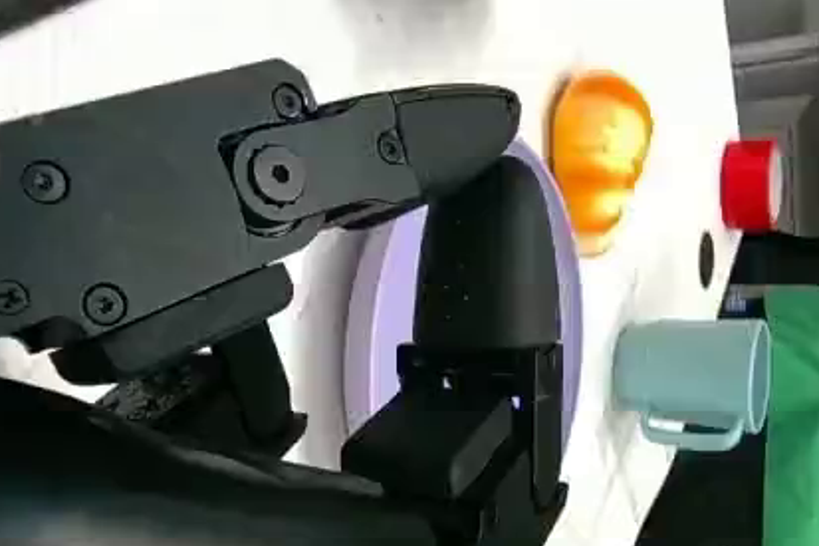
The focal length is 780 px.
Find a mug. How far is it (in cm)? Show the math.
Pixel: (699, 378)
Opposite edges: (611, 385), (770, 385)
Apparent span = 770 - 611 = 159 px
Real span ≈ 11.0 cm
Distance from the camera = focal length · real span / apparent span = 780 · 11.0 / 159 = 54.0 cm
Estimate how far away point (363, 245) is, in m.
0.300
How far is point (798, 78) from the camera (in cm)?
198.1
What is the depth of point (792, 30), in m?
2.060
